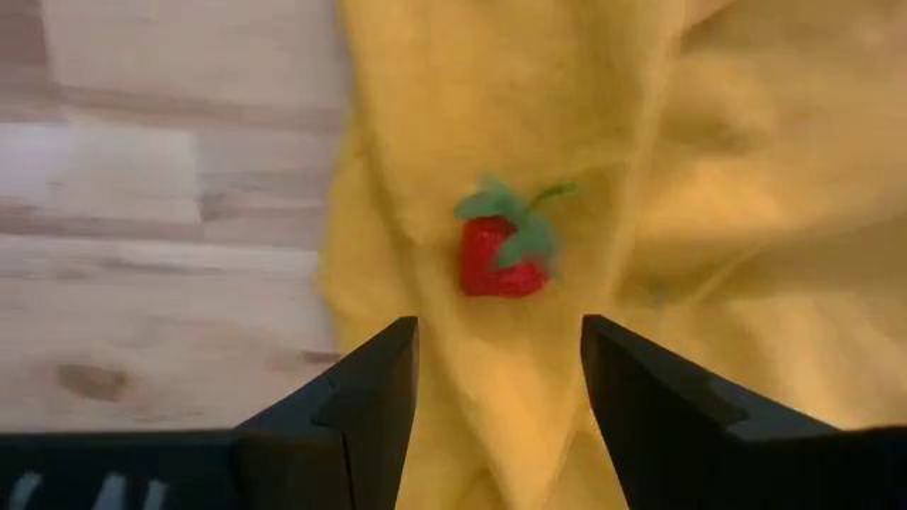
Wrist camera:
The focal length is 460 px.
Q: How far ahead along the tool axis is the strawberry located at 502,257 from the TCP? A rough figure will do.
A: 0.03 m
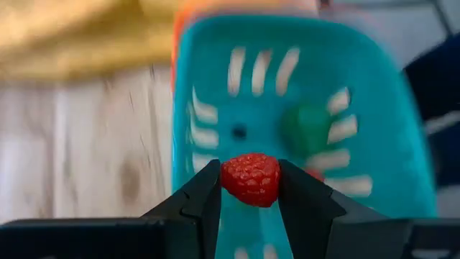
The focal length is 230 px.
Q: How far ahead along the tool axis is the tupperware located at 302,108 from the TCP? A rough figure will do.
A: 0.12 m
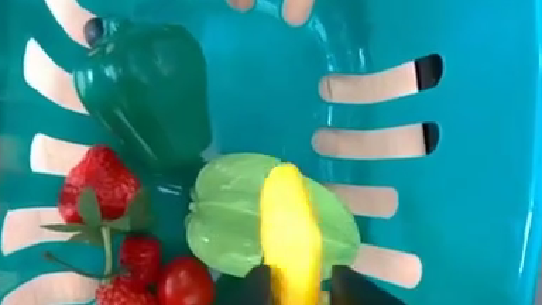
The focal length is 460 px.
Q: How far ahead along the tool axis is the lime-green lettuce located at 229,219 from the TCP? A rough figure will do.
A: 0.07 m
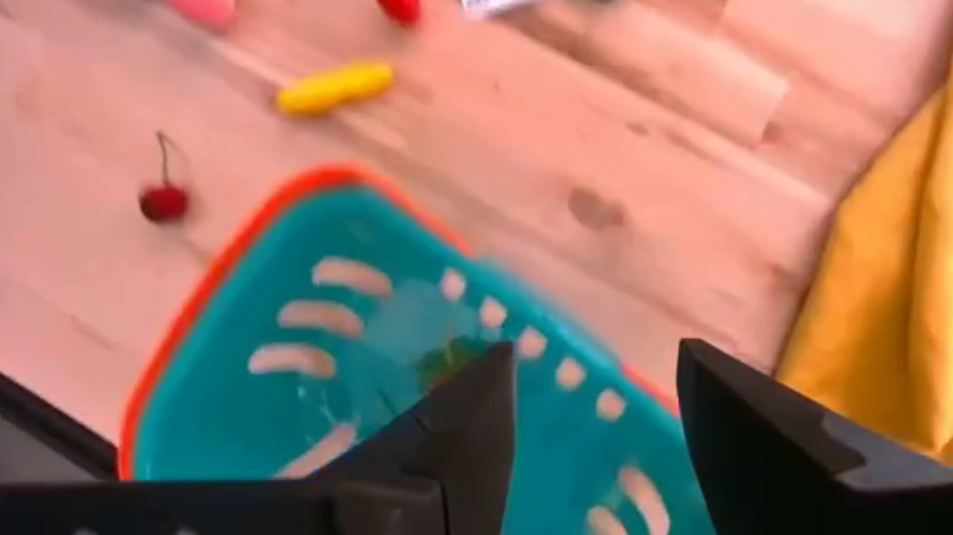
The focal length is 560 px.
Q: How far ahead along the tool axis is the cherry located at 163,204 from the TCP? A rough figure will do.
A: 0.21 m
